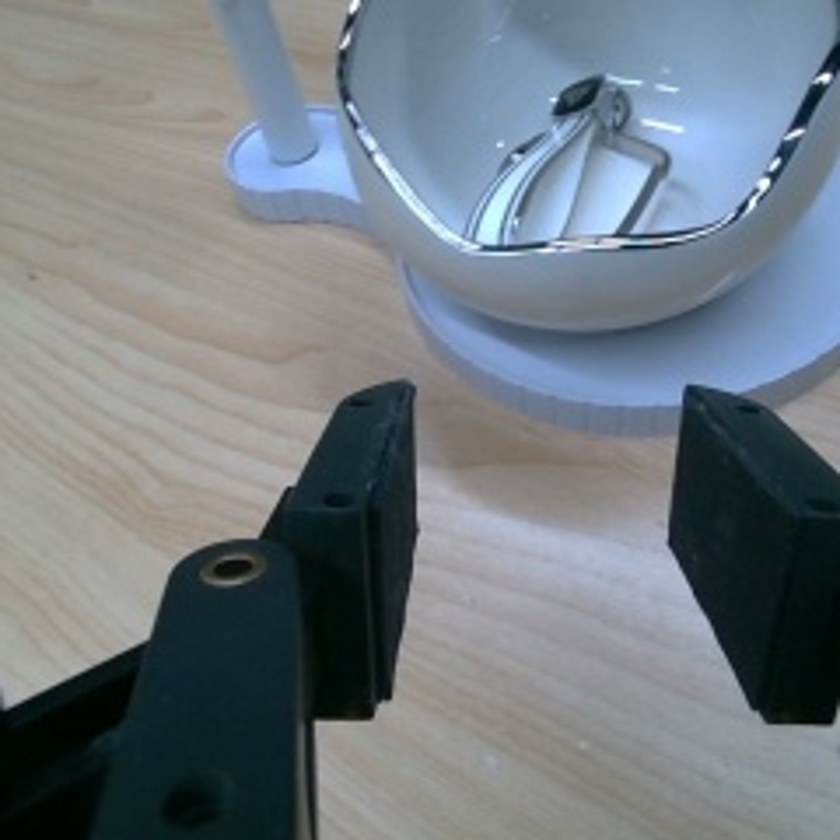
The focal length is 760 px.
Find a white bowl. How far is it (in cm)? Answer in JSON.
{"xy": [729, 71], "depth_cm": 23.3}
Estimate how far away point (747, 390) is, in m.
0.217
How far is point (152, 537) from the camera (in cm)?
23.2
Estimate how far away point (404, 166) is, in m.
0.242
